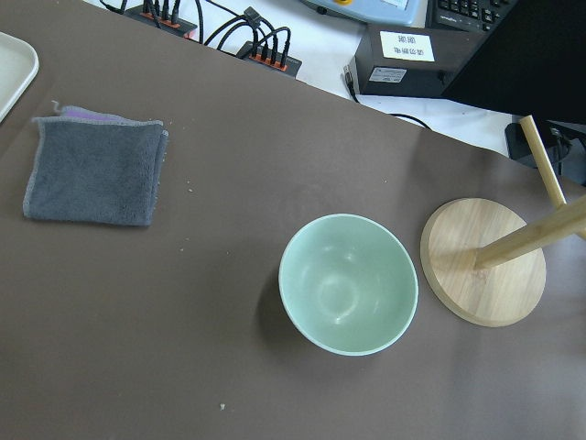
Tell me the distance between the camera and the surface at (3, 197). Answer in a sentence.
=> From the viewpoint of this photo, the surface at (3, 197) is 43 cm away.
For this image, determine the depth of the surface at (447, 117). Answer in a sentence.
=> The surface at (447, 117) sits 69 cm from the camera.
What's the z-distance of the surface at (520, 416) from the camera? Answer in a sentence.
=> The camera sees the surface at (520, 416) at a depth of 43 cm.
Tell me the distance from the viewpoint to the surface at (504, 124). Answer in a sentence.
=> The surface at (504, 124) sits 70 cm from the camera.
